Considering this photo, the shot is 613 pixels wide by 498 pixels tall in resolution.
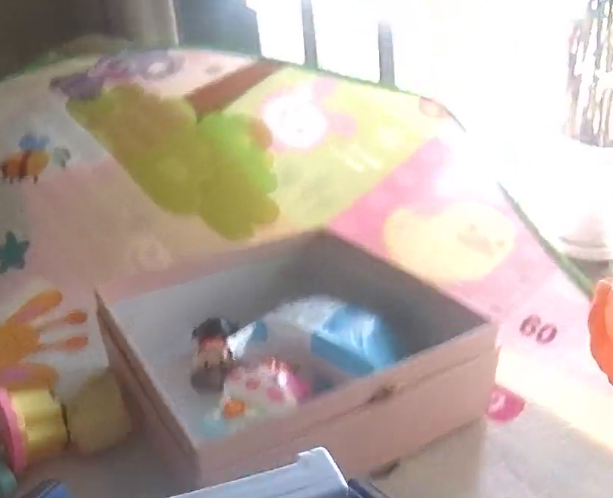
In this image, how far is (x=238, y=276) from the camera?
0.441 metres

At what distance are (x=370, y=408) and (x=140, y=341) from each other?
0.205 m

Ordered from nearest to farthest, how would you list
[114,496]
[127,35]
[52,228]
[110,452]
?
[114,496], [110,452], [52,228], [127,35]

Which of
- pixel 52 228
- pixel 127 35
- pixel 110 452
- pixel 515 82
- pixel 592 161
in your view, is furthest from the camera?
pixel 515 82

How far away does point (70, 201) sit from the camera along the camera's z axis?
0.569 metres

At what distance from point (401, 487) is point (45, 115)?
567mm

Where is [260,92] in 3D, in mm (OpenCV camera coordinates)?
(-48, -185, 654)

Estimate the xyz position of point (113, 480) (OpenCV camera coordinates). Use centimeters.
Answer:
(-11.2, 13.5, 29.9)

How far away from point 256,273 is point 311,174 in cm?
19.8

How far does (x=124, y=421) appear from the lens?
1.037ft

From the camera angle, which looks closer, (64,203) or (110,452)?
(110,452)

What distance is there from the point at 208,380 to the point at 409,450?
0.144 meters

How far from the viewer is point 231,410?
316 millimetres

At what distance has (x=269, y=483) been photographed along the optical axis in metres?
0.123

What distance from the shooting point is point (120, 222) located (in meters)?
0.571

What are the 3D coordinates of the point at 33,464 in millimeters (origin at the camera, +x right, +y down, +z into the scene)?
(-167, 131, 302)

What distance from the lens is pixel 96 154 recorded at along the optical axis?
59.1 cm

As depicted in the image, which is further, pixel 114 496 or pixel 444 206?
pixel 444 206

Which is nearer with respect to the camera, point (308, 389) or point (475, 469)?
point (475, 469)

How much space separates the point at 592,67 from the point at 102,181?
1.757 meters

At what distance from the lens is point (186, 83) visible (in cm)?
64.9

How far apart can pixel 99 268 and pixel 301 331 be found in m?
0.281

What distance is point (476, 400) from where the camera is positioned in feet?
1.108
